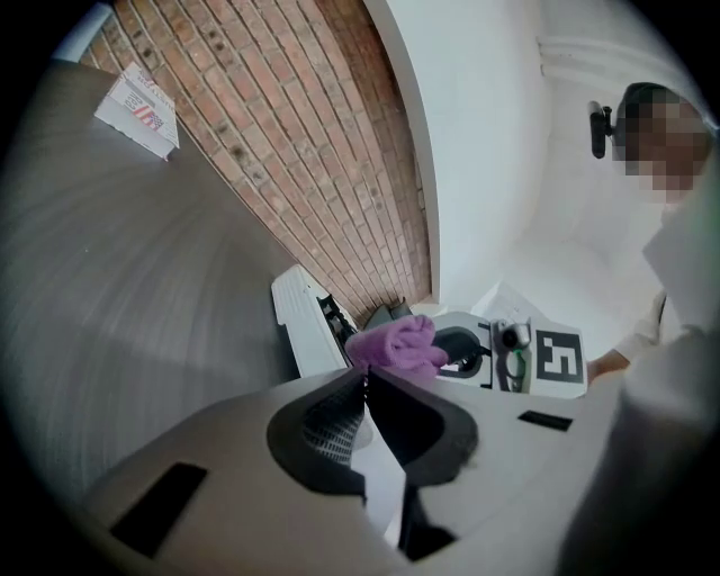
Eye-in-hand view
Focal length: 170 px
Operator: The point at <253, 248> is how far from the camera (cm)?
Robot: Approximately 38.1 cm.
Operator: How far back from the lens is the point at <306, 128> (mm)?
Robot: Estimated at 425 mm.
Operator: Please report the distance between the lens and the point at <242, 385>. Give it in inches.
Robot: I'd say 5.6 in.
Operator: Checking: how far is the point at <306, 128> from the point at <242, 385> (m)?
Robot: It comes to 0.675 m.
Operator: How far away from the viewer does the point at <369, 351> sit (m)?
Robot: The depth is 0.132 m.
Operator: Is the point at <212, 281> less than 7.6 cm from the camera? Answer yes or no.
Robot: No.
